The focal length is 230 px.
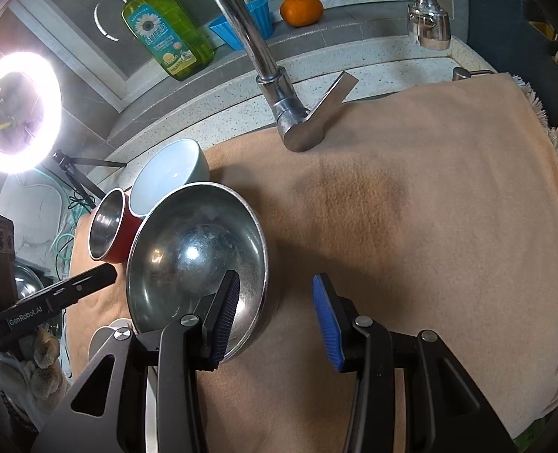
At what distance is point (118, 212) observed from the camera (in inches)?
11.45

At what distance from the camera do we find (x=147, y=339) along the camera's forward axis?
0.07 meters

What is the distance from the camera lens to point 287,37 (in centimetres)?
27.2

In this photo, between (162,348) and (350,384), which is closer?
(162,348)

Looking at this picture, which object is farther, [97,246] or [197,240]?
[97,246]

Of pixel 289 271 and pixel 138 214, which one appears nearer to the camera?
pixel 289 271

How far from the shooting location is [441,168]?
0.558 feet

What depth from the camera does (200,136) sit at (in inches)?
14.92

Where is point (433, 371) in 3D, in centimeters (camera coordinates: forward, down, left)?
(5.0, 4.8, -5.0)

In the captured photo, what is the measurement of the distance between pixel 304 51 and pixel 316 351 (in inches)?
16.06

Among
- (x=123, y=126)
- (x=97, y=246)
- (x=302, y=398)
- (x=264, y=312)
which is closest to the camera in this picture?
(x=264, y=312)

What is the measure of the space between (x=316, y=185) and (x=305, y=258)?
7.1 centimetres

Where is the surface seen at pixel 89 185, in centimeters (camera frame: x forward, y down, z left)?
(35.5, -8.4, 40.4)

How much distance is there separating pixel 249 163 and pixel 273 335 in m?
0.18

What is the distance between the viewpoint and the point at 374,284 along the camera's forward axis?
6.58 inches

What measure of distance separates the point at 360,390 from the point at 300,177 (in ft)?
0.65

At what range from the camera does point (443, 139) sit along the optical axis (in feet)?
0.58

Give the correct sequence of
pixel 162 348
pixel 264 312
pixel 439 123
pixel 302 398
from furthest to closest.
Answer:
pixel 439 123 → pixel 302 398 → pixel 264 312 → pixel 162 348

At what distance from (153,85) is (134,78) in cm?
6.1

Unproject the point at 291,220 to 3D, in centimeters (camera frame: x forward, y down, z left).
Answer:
(21.2, -0.5, -1.2)

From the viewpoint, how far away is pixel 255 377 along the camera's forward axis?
173mm

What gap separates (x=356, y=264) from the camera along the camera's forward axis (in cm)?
17.8

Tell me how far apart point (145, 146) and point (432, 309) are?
0.58 metres
